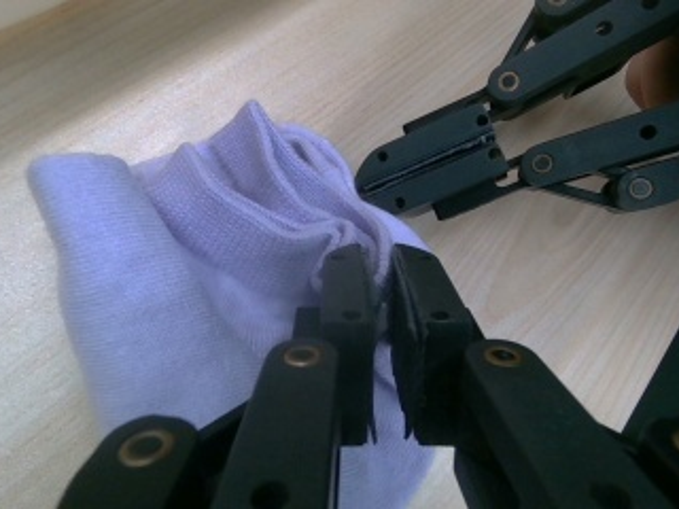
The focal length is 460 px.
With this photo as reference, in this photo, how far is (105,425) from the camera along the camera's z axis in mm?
91

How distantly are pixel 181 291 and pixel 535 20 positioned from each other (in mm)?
107

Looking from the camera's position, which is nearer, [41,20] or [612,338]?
[41,20]

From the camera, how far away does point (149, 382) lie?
8.6 centimetres

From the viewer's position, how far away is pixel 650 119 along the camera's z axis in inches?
4.17

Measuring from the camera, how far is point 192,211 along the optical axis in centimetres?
9.3

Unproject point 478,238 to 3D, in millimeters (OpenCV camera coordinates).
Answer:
(49, -6, 163)

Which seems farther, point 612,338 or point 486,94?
point 612,338

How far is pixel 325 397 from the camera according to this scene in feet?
0.204

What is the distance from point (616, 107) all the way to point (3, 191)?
0.231m

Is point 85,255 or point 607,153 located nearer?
point 85,255

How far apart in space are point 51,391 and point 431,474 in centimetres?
10.8

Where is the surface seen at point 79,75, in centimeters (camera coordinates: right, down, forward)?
(-6.8, -4.7, 11.9)

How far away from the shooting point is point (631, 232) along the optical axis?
194 millimetres

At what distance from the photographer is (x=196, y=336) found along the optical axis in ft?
0.296

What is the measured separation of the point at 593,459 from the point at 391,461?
0.062 m

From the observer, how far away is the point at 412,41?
0.543 ft

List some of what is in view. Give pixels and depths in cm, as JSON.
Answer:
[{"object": "pale purple sock", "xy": [192, 255], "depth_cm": 9.6}]
